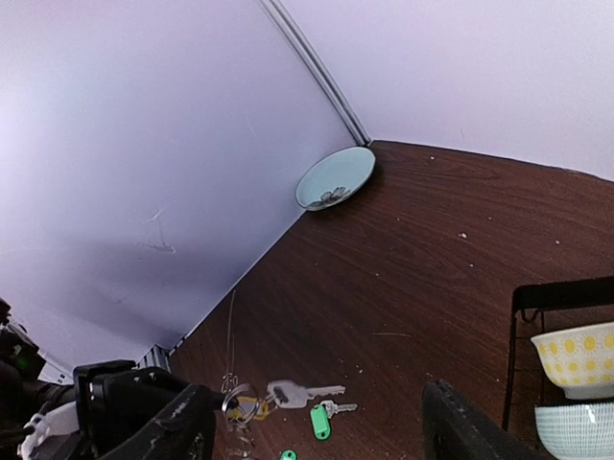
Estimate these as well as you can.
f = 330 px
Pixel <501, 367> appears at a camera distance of 288 millimeters.
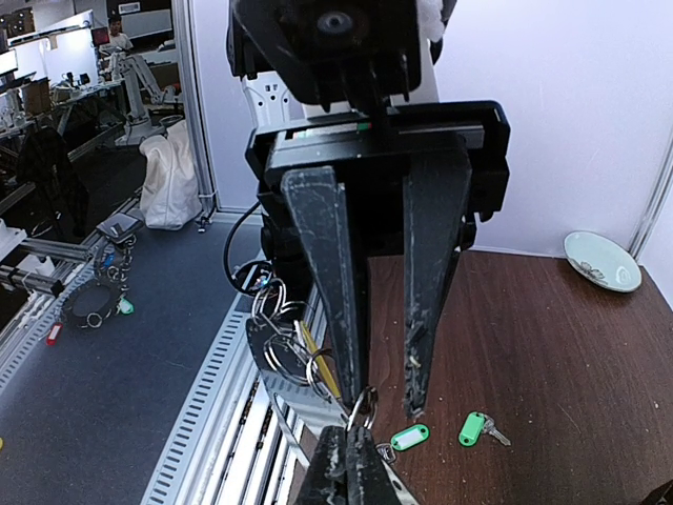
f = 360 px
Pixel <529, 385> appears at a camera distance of 423 millimeters.
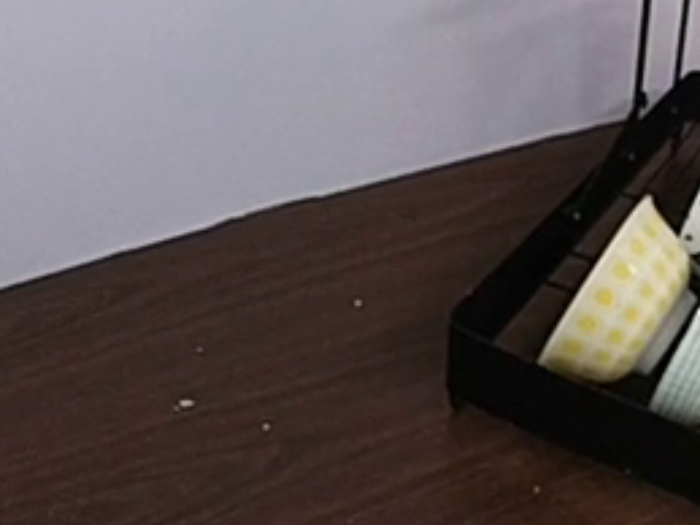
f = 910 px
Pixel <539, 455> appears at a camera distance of 494 millimeters.
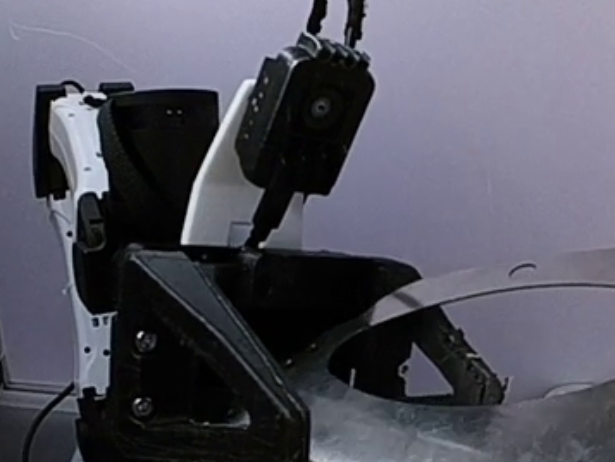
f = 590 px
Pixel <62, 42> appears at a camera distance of 640 millimeters.
